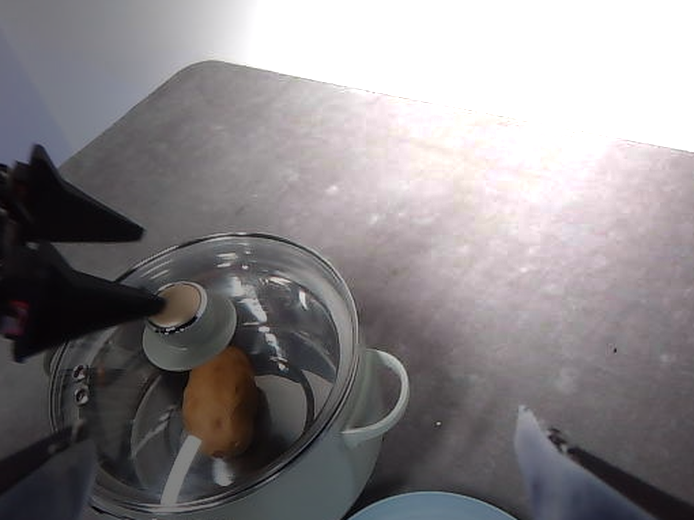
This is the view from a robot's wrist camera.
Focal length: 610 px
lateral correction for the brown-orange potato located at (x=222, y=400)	left
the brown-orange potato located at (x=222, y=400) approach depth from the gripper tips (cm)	30.2
